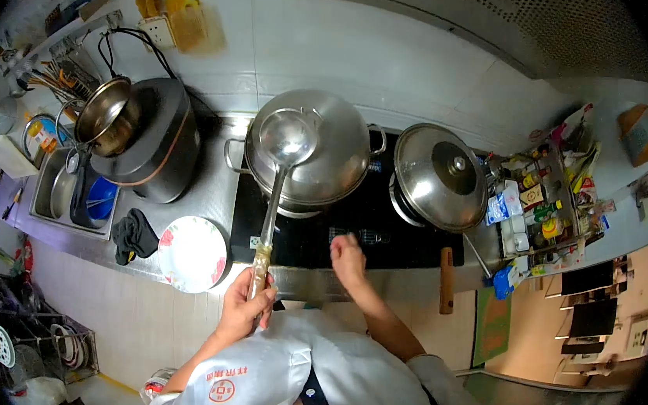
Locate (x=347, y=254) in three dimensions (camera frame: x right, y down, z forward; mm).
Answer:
(52, 113, 515)

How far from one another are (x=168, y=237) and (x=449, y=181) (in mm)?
757

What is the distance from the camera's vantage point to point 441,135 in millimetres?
615

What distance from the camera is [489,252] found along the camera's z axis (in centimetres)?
76.5

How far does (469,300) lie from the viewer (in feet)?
4.385

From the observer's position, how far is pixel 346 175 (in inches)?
18.82

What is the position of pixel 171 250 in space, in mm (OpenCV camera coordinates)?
(-413, 132, 543)

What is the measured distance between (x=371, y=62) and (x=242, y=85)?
15.48 inches

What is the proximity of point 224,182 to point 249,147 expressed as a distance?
252 mm

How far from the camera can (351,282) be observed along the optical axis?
48.2 cm

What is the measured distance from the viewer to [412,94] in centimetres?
66.7

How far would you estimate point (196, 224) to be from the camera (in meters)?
0.575

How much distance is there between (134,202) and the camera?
1.883 ft

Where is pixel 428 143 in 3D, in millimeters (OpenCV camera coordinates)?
(282, -156, 586)

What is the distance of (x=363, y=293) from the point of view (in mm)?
466
